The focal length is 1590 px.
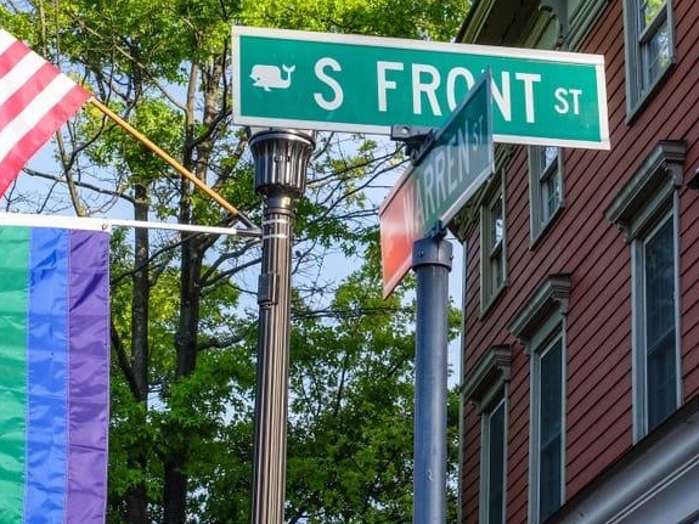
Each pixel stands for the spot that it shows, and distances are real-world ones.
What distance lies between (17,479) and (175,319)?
2115 cm

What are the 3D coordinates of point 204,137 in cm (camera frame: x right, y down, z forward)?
(-222, -190, 2445)

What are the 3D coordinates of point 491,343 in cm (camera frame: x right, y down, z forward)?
(164, 94, 1830)

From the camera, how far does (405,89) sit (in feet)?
19.8

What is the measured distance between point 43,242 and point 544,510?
6.29 m

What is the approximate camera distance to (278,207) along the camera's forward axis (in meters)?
9.14

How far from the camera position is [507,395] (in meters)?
17.2

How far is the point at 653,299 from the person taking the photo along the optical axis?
13.0 m

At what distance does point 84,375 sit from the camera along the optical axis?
11.0 metres

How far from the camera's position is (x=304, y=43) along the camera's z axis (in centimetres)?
605

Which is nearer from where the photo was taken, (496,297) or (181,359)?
(496,297)

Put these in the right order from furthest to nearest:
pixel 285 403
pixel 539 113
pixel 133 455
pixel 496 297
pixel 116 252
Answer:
pixel 116 252 > pixel 133 455 > pixel 496 297 > pixel 285 403 > pixel 539 113

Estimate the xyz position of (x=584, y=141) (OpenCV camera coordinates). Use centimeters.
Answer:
(89, -45, 603)

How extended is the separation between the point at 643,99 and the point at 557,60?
764cm

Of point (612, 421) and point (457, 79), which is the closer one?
point (457, 79)

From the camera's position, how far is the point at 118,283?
27.9m

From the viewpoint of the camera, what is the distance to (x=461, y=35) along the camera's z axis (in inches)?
756

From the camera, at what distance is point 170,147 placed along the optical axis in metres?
24.6

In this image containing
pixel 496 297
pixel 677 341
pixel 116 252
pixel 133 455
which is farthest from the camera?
pixel 116 252

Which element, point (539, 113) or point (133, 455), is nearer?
point (539, 113)

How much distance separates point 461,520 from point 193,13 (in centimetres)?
955

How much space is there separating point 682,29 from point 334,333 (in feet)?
50.4

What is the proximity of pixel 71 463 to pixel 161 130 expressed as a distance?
541 inches
